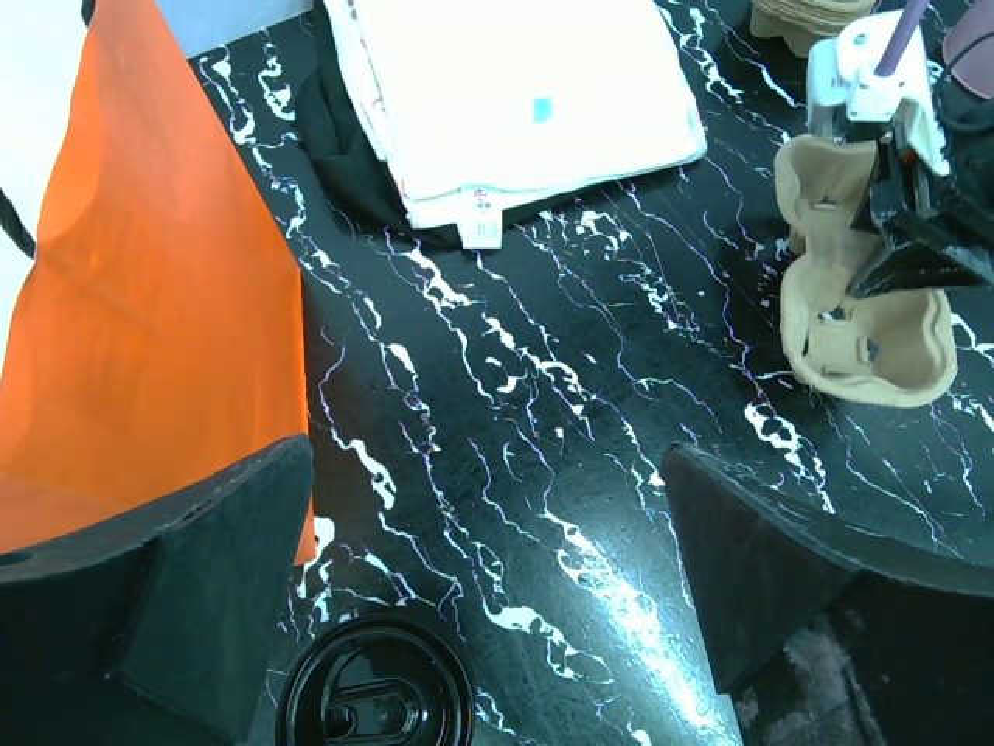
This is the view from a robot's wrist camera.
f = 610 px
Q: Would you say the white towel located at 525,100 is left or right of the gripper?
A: right
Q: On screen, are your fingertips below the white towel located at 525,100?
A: yes
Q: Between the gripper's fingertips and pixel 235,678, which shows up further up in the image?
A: the gripper's fingertips
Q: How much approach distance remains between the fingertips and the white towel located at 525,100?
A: 0.391m
